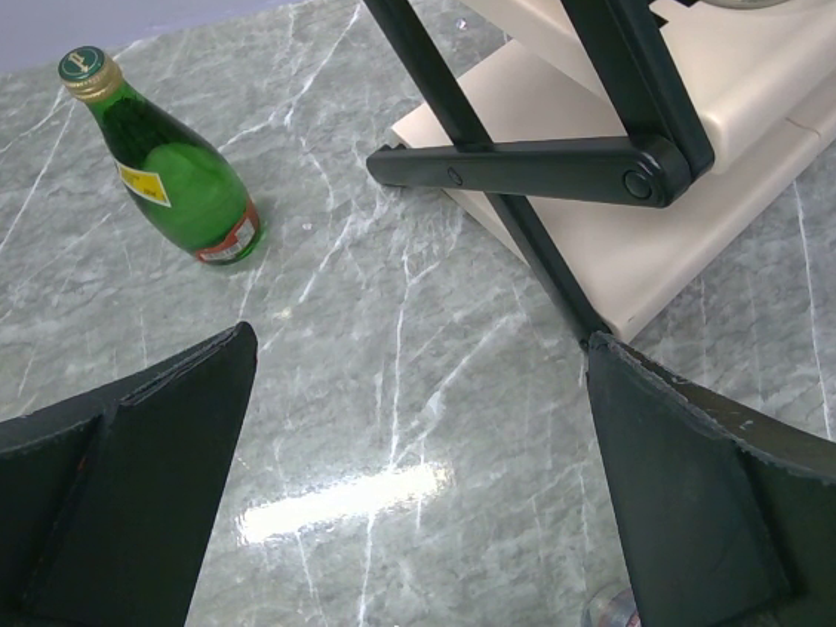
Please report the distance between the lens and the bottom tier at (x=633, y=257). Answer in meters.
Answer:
Estimated at 0.405 m.
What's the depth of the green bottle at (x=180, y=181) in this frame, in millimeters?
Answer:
Depth: 373 mm.
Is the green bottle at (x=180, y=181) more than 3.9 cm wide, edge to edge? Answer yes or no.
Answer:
Yes
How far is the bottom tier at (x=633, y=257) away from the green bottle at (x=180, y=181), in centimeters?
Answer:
About 30.8 cm, straight-line.
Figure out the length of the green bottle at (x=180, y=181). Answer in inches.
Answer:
Estimated 7.2 in.
